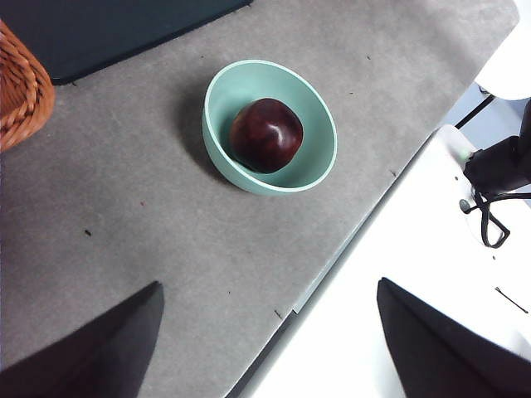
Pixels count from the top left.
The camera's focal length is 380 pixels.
To slide the wicker basket @ (26, 89) away from the centre of the photo, which side of it should I push, left or right?

Right.

Which way should the gripper drift, right or left, to bump into the wicker basket @ (26, 89)?

Left.

